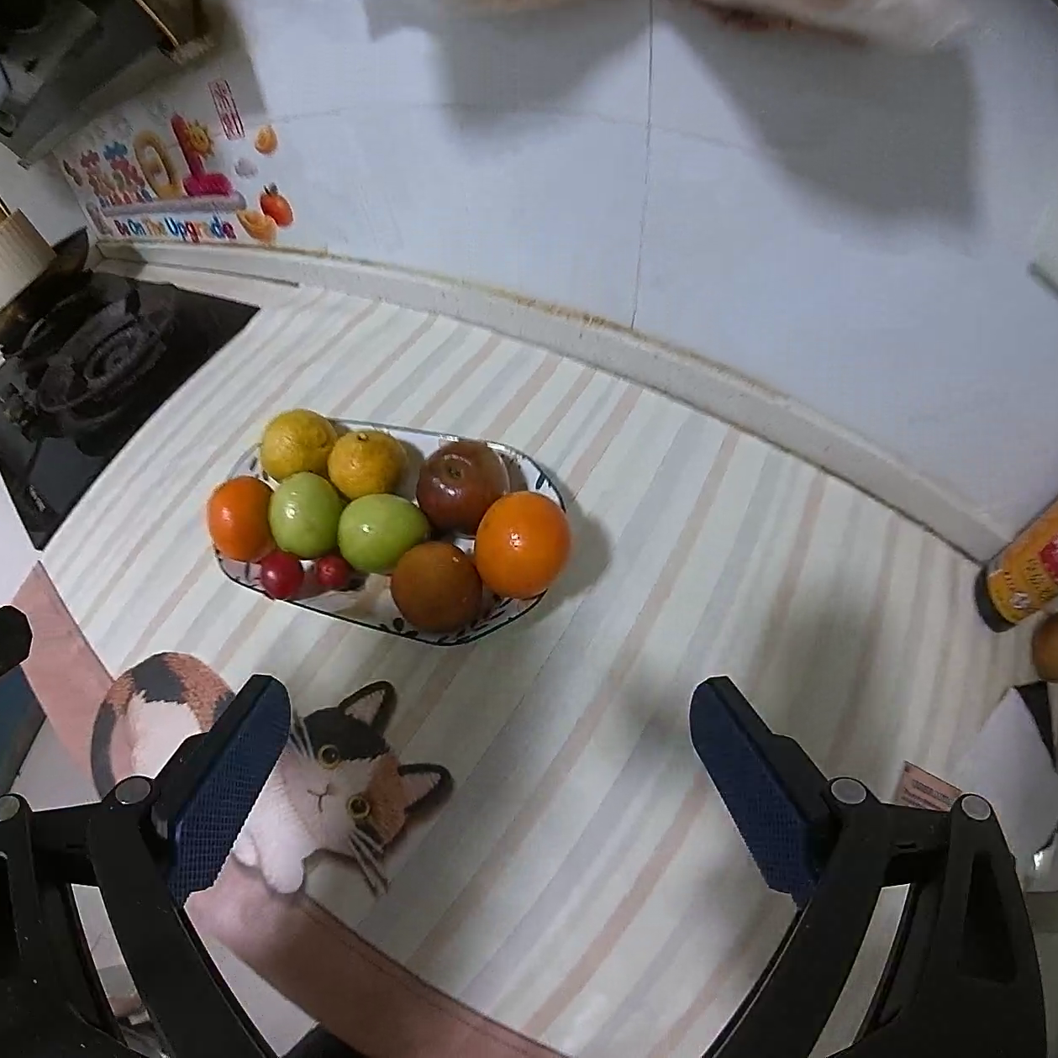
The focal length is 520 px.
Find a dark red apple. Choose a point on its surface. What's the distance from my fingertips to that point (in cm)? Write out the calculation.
Where the fingertips would meet: pixel (492, 680), depth ≈ 12.9 cm
Dark red apple: pixel (463, 486), depth ≈ 32.8 cm
Forward = object depth - fingertip depth = 32.8 - 12.9 = 19.9 cm
Right of the fingertips ≈ -1.7 cm
Down from the fingertips ≈ -6.9 cm
Straight-line distance = √(forward² + right² + down²) = √(19.9² + (-1.7)² + (-6.9)²) = 21.1 cm
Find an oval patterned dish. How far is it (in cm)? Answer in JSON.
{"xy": [530, 469], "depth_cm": 37.1}
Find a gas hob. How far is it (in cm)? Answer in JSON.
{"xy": [89, 360], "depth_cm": 55.4}
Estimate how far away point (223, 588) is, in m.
0.379
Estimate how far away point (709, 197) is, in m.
0.271
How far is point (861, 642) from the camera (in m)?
0.306
